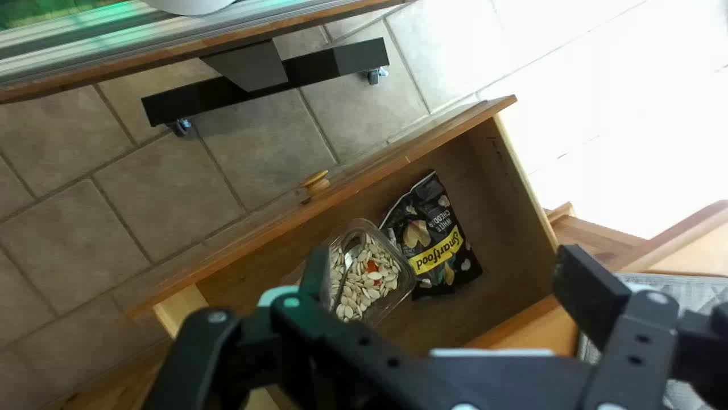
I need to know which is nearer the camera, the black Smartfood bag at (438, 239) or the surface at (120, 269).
the black Smartfood bag at (438, 239)

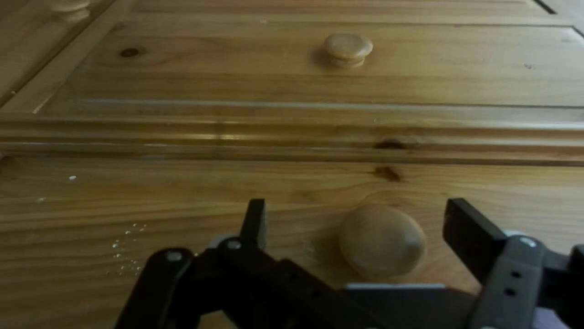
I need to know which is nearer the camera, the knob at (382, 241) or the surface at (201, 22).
the knob at (382, 241)

